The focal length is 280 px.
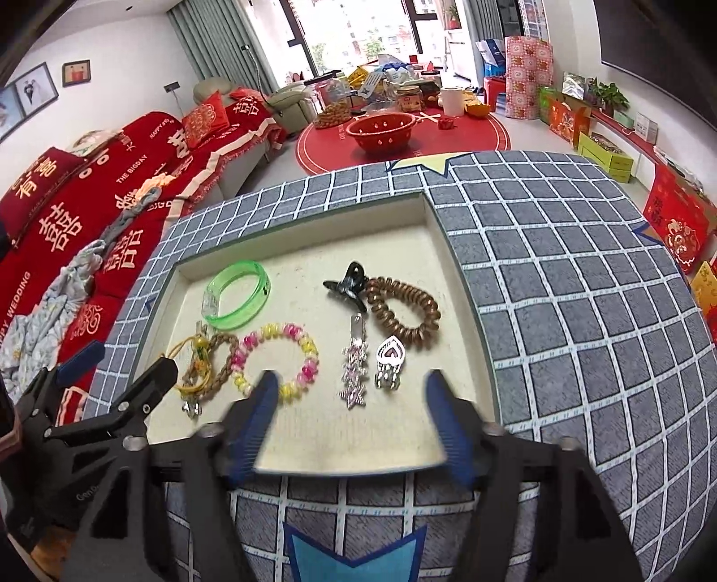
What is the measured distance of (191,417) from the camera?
0.188 meters

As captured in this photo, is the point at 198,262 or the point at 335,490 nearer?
the point at 335,490

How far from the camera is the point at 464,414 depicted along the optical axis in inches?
3.17

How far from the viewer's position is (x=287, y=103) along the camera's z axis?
1774 mm

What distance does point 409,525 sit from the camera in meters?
0.116

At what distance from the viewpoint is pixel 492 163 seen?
288mm

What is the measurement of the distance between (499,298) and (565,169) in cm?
25.9

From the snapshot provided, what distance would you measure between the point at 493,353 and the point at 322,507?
5.73 inches

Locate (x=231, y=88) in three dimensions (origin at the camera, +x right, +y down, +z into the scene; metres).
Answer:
(-1.162, -2.117, 1.868)

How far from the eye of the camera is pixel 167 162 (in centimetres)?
138.3

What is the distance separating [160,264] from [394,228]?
0.376m

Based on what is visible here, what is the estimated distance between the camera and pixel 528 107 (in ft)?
4.735

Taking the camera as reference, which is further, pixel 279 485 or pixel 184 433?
pixel 184 433

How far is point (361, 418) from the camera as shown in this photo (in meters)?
0.160

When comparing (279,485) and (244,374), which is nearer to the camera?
(279,485)

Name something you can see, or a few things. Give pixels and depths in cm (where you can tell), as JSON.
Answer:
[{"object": "silver star clip", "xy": [355, 374], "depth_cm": 17.8}, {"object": "cloth-covered table", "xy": [560, 291], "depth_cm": 17.0}, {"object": "green bangle", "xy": [238, 293]}, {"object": "pink-and-yellow bead bracelet", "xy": [278, 358]}, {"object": "brown spiral hair tie", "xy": [403, 314]}, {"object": "shallow cream tray", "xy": [314, 441], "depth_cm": 15.8}]

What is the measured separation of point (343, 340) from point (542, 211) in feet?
0.777

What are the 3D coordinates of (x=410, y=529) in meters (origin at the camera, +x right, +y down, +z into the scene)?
(0.034, 0.125, 0.114)
